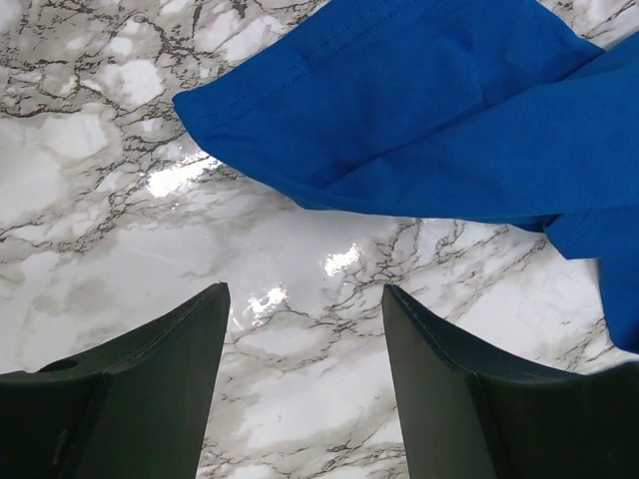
[request] I'm trying to figure out if the spot at (595, 112) or the spot at (587, 310) is closer to the camera. Which?
[reply] The spot at (595, 112).
[request] Of the spot at (448, 433) and the spot at (603, 227), which sits deeper in the scene?
[reply] The spot at (603, 227).
[request] Please report the distance between the lens and the spot at (347, 205). Answer in meters.
[reply] 0.197 m.
[request] For the spot at (313, 337) and the spot at (349, 54), how much farther from the camera is the first (meters)?
[reply] 0.052 m.
[request] What is the distance between the spot at (587, 310) and the spot at (595, 112), measured point to point (meters)?
[reply] 0.137 m.
[request] Let me check the distance from the spot at (347, 205) to the spot at (349, 54). Answer in meters.
[reply] 0.074 m.
